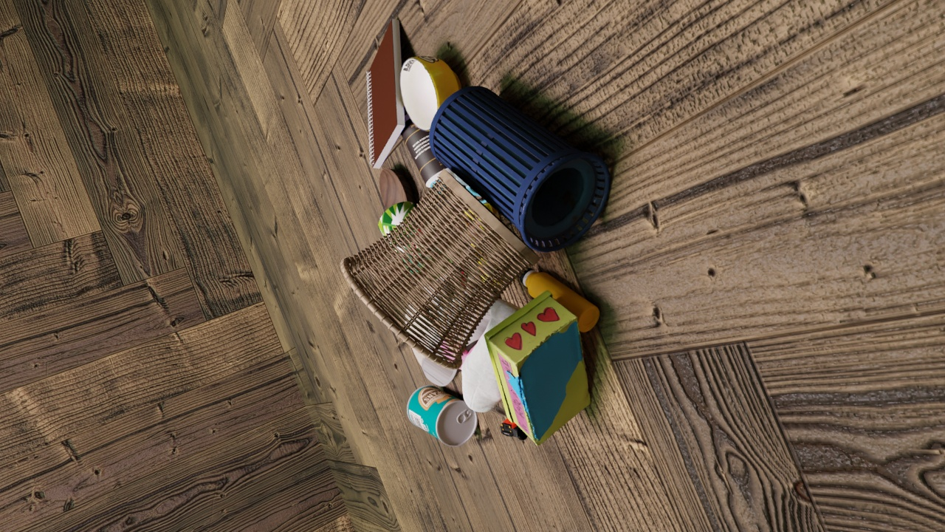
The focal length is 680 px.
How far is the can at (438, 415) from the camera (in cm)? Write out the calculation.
Endpoints: (410, 395), (474, 434)
Actual size ≈ 16.4 cm
Apparent size = √((474 − 410)² + (434 − 395)²) = 75 px
Distance from the camera = focal length × actual size / apparent size = 680 × 16.4 / 75 = 148.7 cm
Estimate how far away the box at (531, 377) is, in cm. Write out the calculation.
Endpoints: (524, 306), (558, 429)
Actual size ≈ 19.0 cm
Apparent size = √((558 − 524)² + (429 − 306)²) = 128 px
Distance from the camera = focal length × actual size / apparent size = 680 × 19.0 / 128 = 100.9 cm
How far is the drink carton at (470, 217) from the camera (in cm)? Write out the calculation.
Endpoints: (494, 212), (508, 284)
Actual size ≈ 12.2 cm
Apparent size = √((508 − 494)² + (284 − 212)²) = 73 px
Distance from the camera = focal length × actual size / apparent size = 680 × 12.2 / 73 = 113.6 cm
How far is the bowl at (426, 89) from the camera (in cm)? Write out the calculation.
Endpoints: (428, 57), (428, 131)
Actual size ≈ 11.8 cm
Apparent size = 131 − 57 = 74 px
Distance from the camera = focal length × actual size / apparent size = 680 × 11.8 / 74 = 108.4 cm
